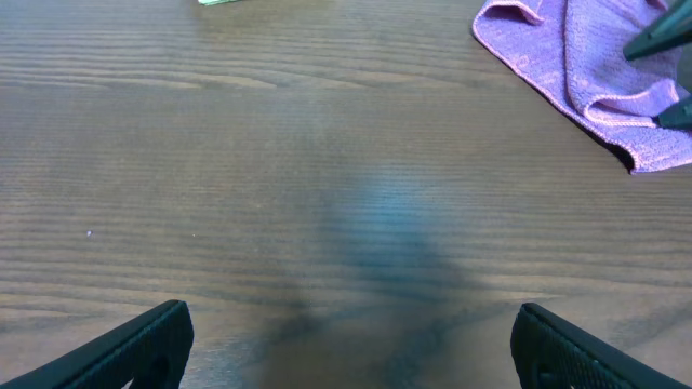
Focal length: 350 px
Q: The cloth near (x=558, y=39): lateral and vertical shift needed to align the TCP?
A: Right by 19.6 centimetres, then up by 6.0 centimetres.
Q: Given the gripper's current pointing direction, how far ahead of the fingertips is the cloth?
A: Approximately 28.6 centimetres.
